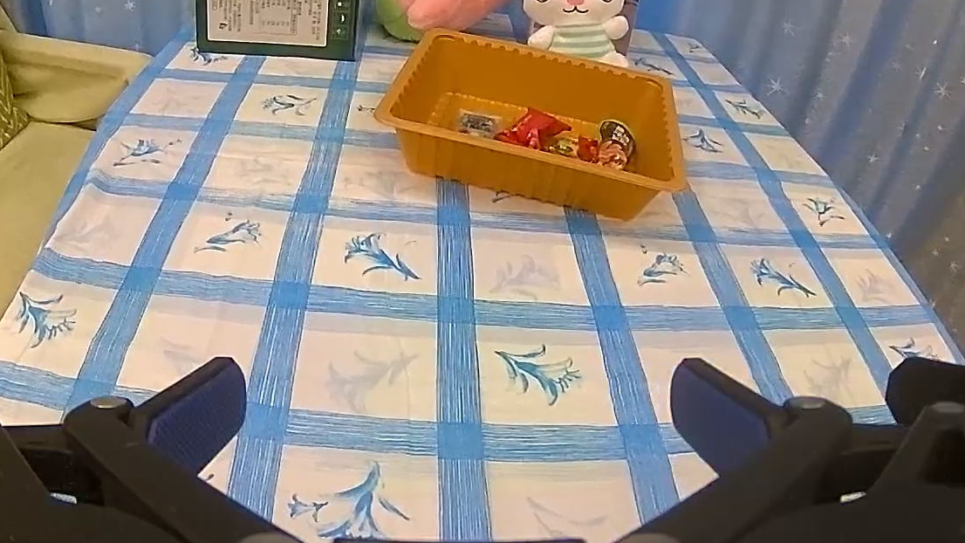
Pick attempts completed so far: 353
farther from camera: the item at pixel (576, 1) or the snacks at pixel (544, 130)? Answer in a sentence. Of the two, the item at pixel (576, 1) and the snacks at pixel (544, 130), the farther is the item at pixel (576, 1).
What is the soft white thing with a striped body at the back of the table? It is a plush toy.
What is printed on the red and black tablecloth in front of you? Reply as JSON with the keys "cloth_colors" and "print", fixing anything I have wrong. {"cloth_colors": ["blue", "white"], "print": "flowers"}
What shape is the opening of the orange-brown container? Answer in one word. Rectangular
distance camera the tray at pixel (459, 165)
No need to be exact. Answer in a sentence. The tray at pixel (459, 165) lies at roughly 58 centimetres from the camera.
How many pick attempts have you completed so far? I have completed 353 pick attempts so far.
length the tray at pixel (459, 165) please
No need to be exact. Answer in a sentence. Taking its longest dimension, the tray at pixel (459, 165) measures about 27 centimetres.
